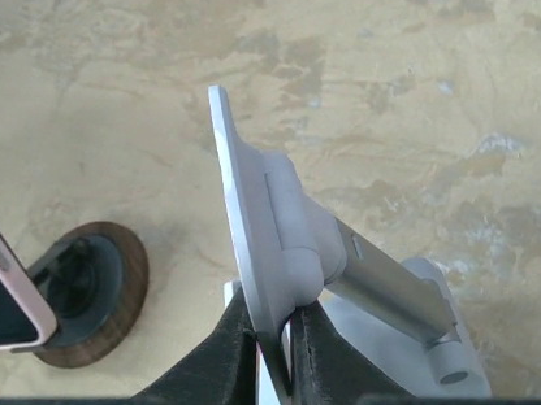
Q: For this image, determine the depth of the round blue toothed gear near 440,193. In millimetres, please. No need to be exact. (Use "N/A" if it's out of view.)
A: N/A
Q: What's the z-distance of the point at 375,287 from the camera, in millimetres? No need to be exact.
A: Close to 162 mm.
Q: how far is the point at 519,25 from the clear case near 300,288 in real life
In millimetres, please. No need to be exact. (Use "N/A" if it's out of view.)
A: N/A
Q: Which is at less depth: the point at 193,155 or the point at 139,370?
A: Going with the point at 139,370.
Q: distance from camera to the white folding stand near 332,258, in millimetres? No need to be exact. (Use "N/A" if it's out of view.)
A: 143 mm from the camera.
